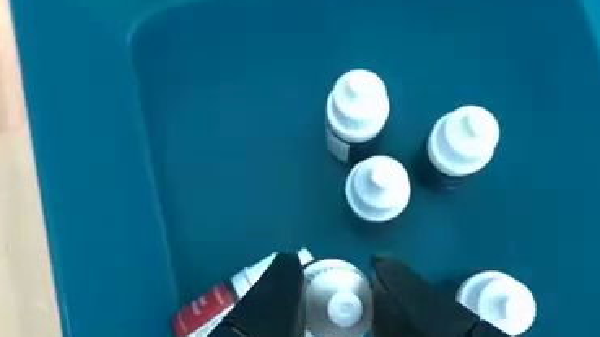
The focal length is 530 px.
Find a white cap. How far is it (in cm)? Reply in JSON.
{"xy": [379, 179], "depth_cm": 14.2}
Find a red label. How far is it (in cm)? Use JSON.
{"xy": [212, 301], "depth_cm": 16.4}
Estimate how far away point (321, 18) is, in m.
0.20
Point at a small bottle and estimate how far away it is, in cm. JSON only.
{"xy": [356, 100], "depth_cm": 14.8}
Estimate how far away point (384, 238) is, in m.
0.18
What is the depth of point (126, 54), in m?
0.19
